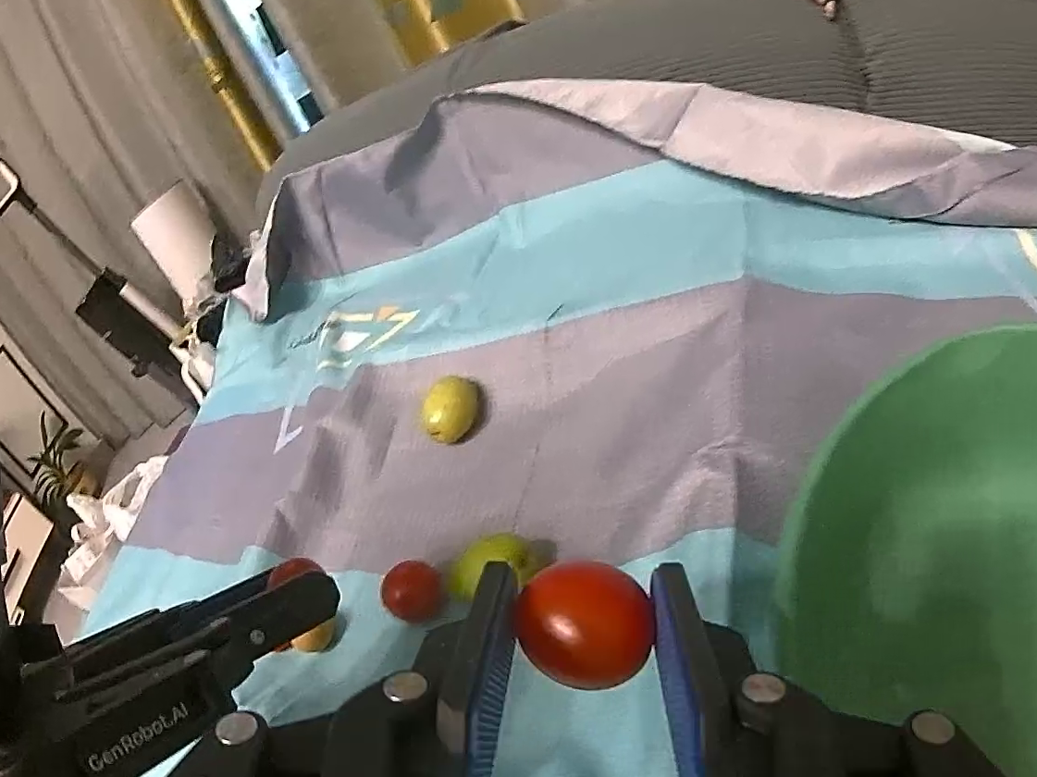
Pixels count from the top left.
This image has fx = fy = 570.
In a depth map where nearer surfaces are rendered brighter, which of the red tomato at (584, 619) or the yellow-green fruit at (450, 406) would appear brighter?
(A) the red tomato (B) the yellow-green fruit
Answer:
A
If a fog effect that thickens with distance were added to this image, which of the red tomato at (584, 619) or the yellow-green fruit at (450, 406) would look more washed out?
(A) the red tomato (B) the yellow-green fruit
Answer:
B
